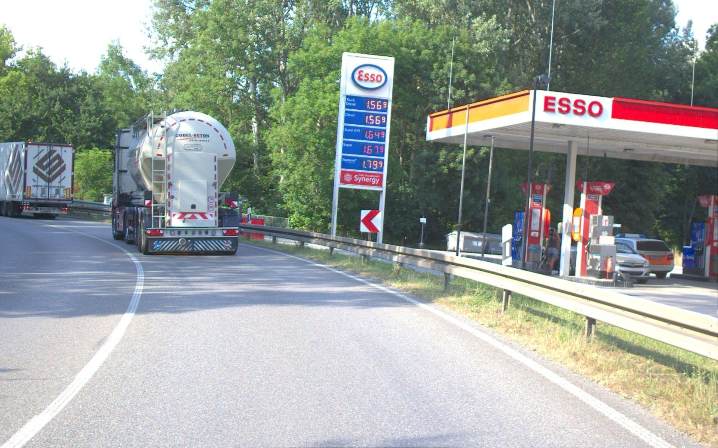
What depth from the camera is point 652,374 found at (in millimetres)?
11462

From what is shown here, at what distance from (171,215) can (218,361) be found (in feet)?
69.3

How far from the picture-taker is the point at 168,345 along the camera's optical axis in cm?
1346

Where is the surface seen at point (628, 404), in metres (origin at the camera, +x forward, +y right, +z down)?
(9.85, 2.09, 1.41)

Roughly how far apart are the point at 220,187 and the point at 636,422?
24.8 metres

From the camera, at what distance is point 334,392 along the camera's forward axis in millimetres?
10235

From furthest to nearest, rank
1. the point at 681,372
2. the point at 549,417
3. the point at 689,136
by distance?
the point at 689,136 > the point at 681,372 > the point at 549,417

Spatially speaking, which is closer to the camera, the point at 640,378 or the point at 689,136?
the point at 640,378

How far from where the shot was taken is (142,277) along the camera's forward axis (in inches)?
958

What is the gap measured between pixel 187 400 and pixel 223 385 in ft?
2.87

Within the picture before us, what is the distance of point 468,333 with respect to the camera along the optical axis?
1504 centimetres

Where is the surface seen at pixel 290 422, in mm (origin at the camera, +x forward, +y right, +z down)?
(8886, -461, 1398)

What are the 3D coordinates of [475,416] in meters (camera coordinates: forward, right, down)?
(9.29, 0.86, 1.42)

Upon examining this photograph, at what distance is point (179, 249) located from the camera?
33.0 meters

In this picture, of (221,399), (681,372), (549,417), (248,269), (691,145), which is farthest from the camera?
(691,145)

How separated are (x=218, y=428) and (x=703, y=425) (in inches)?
130

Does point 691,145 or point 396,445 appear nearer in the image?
point 396,445

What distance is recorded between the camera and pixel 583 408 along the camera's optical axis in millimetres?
9656

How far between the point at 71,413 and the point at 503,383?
3738 mm

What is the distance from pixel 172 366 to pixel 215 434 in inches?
133

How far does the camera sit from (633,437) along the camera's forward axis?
27.7 ft

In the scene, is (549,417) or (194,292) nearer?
(549,417)

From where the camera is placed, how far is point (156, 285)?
22627 millimetres
